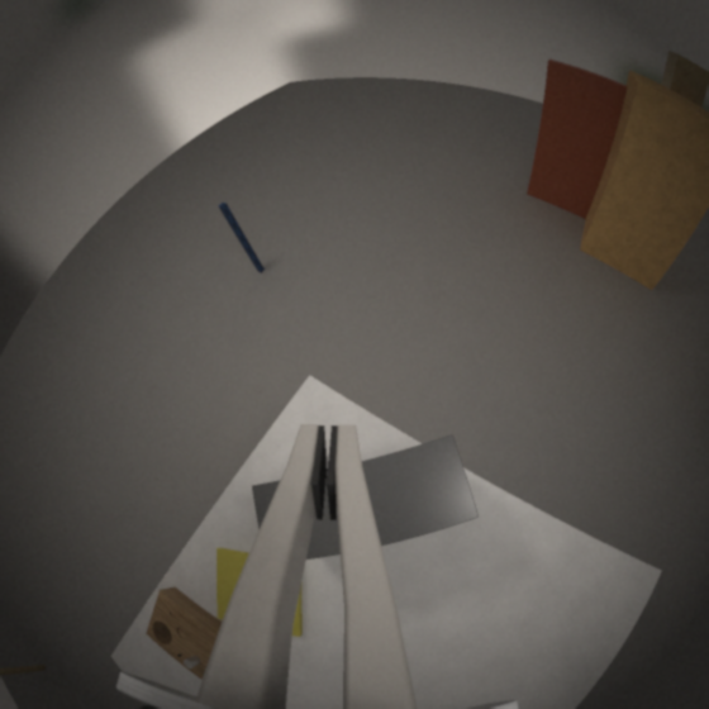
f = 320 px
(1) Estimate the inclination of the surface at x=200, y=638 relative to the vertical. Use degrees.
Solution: 90°
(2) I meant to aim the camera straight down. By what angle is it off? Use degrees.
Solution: 29°
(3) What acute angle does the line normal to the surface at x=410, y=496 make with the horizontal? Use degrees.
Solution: 90°
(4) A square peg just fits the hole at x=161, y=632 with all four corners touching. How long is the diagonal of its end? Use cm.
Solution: 5.0 cm
